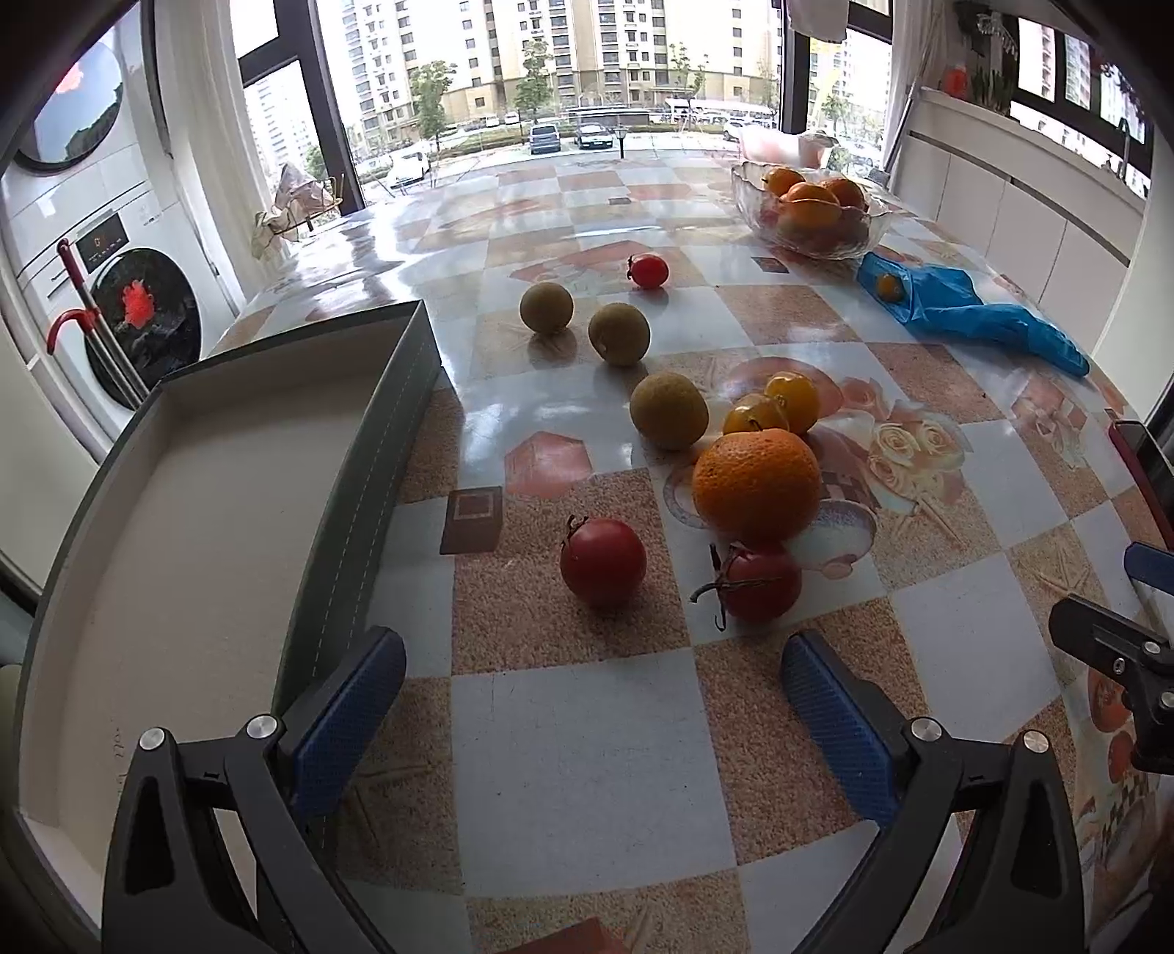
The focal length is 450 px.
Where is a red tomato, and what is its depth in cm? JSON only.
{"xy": [601, 561], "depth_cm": 11.4}
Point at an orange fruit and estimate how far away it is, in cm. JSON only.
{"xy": [756, 481], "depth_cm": 11.2}
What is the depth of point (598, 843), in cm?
8.7
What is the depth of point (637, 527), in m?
0.142
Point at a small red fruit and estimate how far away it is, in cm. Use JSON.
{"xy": [760, 584], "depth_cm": 10.8}
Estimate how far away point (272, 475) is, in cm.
16.7
